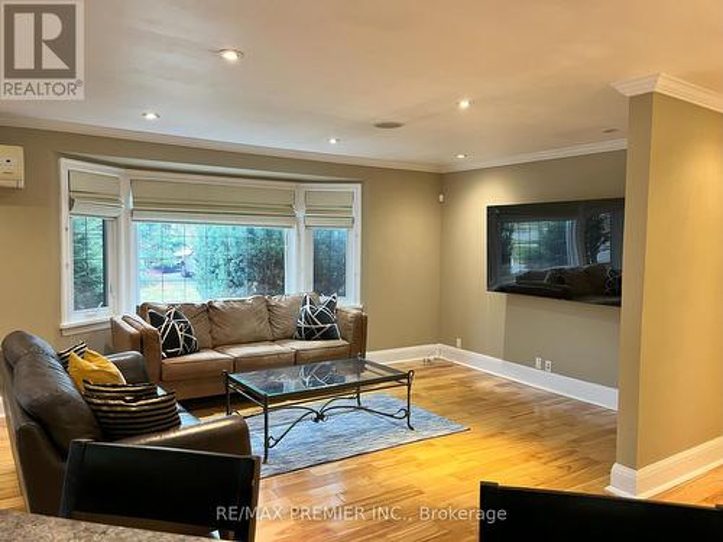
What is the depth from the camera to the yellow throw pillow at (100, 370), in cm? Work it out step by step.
Edges: (68, 375), (116, 366)
Actual size parallel to the image plane ~ 24.9 cm
Apparent size = sqrt((116 - 68)**2 + (375 - 366)**2) = 49 px
Focal length ~ 530 px
Depth = focal length * actual size / apparent size = 530 * 24.9 / 49 = 269.3 cm
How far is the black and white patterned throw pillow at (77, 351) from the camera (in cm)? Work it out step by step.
Edges: (60, 364), (84, 342)
Actual size parallel to the image plane ~ 19.2 cm
Apparent size = sqrt((84 - 60)**2 + (364 - 342)**2) = 33 px
Depth = focal length * actual size / apparent size = 530 * 19.2 / 33 = 308.4 cm
